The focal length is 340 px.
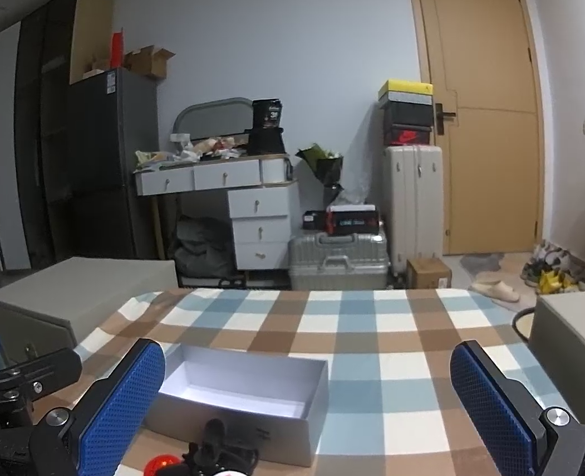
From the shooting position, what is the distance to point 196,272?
207.3 cm

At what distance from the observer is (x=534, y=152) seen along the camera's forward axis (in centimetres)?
191.4

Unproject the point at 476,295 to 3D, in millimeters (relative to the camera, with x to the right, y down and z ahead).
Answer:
(356, 110, 591)

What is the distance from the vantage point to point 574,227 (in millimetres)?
1660

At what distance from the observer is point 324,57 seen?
203.2 centimetres

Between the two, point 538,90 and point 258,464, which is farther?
point 538,90

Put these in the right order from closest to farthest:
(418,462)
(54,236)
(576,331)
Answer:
(418,462) → (576,331) → (54,236)

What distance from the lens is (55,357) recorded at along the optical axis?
0.438 feet

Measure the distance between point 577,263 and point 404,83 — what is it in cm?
144.7

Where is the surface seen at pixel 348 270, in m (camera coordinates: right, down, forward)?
(0.259, 0.152, 1.584)

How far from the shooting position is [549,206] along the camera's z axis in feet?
6.399

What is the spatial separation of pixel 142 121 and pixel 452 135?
2.094 meters

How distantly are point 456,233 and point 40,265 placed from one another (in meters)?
3.299

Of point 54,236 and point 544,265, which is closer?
point 544,265

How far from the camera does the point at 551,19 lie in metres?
1.480

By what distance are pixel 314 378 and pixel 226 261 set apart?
5.897ft

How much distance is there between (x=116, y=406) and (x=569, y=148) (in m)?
2.498

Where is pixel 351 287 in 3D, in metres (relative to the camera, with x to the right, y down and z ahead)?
(0.279, 0.234, 1.602)

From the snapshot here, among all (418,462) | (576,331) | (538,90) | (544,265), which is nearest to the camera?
(418,462)

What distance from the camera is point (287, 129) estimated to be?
218.4 cm

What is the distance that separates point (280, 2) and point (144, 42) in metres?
1.097

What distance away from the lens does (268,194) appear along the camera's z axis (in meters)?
1.846

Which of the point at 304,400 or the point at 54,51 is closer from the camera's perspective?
the point at 304,400
